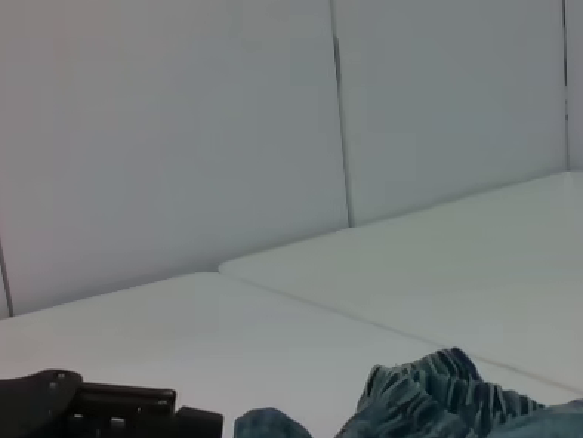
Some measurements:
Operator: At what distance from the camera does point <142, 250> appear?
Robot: Roughly 92.9 cm
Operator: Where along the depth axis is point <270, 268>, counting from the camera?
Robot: Roughly 92.4 cm
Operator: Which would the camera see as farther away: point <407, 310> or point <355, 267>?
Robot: Point <355, 267>
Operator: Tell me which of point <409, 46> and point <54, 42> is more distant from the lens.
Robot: Point <409, 46>
